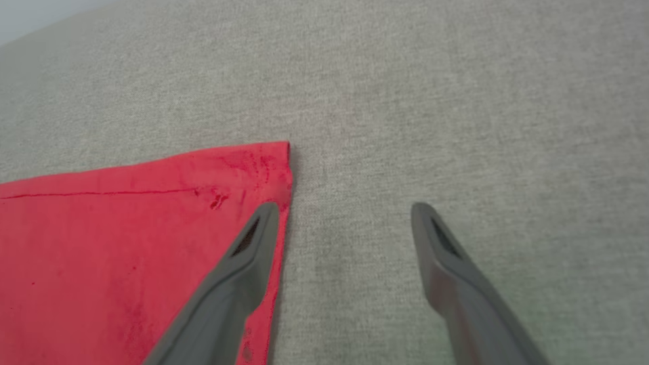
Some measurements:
- please estimate depth for pixel (x=599, y=38)
- 5.8 inches
- Kindly provide the distance between pixel (x=632, y=177) and pixel (x=633, y=299).
- 1.8 inches
- Quick one: pixel (x=186, y=123) nearer the lens than pixel (x=25, y=66)? Reply YES or NO.
- YES
- What's the z-distance of pixel (x=219, y=59) from the camera?
- 8.4 inches
- Pixel (x=633, y=299) is how far from the camera?
- 4.0 inches
- Is pixel (x=632, y=177) nearer the camera than pixel (x=475, y=8) is? Reply YES or NO.
- YES
- What's the 3D distance pixel (x=599, y=38) to pixel (x=219, y=59)?
- 8.1 inches
- For the log: distance between pixel (x=475, y=8) and pixel (x=186, y=123)?
- 6.7 inches
